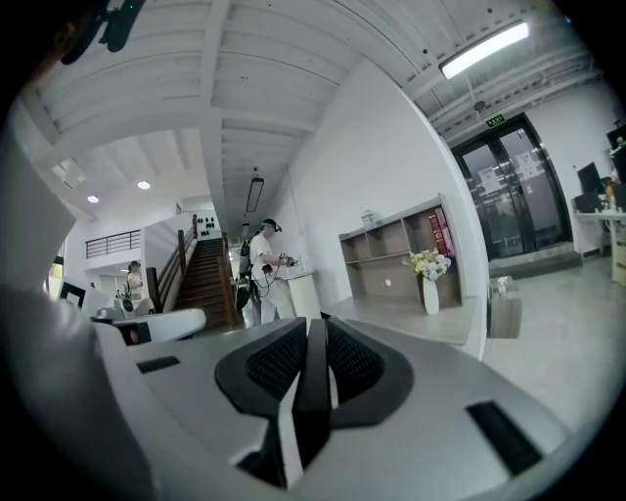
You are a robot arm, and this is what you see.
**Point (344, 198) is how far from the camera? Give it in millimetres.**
1390mm

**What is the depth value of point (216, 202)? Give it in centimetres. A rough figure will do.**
258cm

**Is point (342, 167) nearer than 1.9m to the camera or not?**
yes

